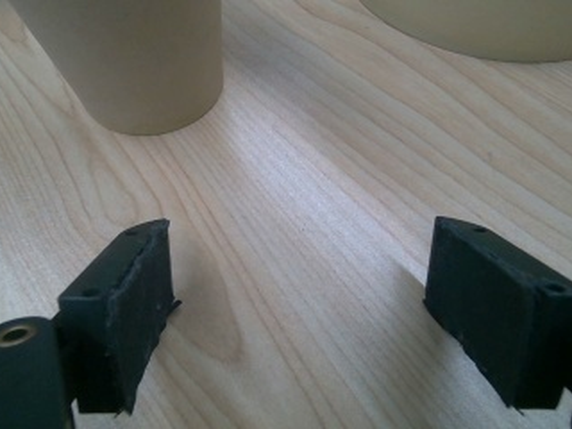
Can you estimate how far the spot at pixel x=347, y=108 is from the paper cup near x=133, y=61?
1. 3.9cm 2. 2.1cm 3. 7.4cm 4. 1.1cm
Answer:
3. 7.4cm
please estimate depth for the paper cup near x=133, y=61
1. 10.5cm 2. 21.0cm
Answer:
1. 10.5cm
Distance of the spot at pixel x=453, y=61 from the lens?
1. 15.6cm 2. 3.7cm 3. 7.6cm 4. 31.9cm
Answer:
1. 15.6cm
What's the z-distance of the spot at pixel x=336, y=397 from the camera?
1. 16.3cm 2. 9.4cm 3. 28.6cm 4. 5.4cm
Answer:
2. 9.4cm
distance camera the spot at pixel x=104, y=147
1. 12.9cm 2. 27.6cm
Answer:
1. 12.9cm
